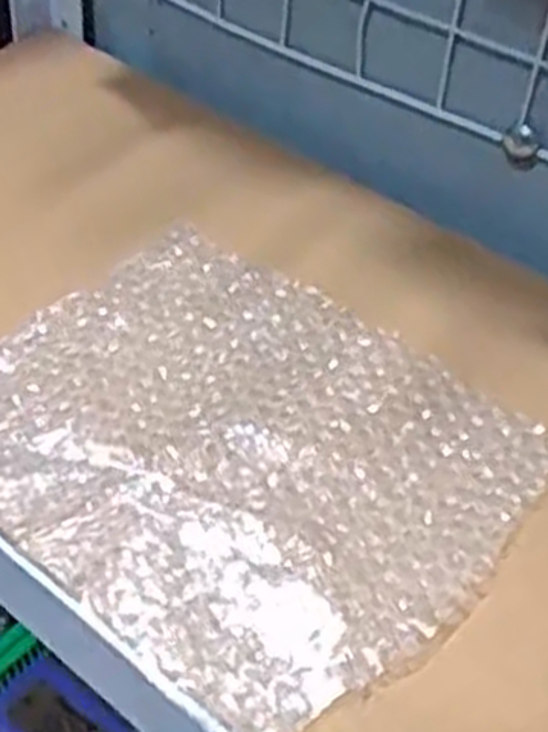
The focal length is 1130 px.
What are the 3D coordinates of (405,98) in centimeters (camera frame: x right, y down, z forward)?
(6.8, -14.0, 60.2)

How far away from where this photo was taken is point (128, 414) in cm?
49.9

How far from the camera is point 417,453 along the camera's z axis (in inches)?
19.56

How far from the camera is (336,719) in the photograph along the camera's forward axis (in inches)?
15.94

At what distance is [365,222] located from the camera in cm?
63.6

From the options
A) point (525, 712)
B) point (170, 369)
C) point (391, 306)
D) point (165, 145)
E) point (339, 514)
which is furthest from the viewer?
point (165, 145)

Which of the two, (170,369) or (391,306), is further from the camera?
(391,306)

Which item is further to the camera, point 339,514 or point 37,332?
point 37,332

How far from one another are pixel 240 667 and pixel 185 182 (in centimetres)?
31.1

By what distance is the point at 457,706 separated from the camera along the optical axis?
413mm

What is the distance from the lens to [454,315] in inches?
22.72

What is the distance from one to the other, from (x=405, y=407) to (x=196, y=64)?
0.979 ft

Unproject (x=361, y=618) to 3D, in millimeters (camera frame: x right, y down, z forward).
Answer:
(32, 95, 433)

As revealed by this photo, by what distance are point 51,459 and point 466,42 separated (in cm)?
28.8

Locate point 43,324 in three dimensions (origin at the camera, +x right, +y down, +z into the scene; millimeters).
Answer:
(-111, -20, 537)

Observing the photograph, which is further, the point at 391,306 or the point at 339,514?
the point at 391,306

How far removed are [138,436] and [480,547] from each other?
0.150 m

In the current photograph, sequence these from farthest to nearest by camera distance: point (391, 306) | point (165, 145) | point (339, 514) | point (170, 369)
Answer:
point (165, 145)
point (391, 306)
point (170, 369)
point (339, 514)

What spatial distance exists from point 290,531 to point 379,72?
273 mm

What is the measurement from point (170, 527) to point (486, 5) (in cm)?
29.3

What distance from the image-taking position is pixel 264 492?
476mm

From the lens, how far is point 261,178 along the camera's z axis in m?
0.649

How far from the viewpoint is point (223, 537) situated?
1.496 feet
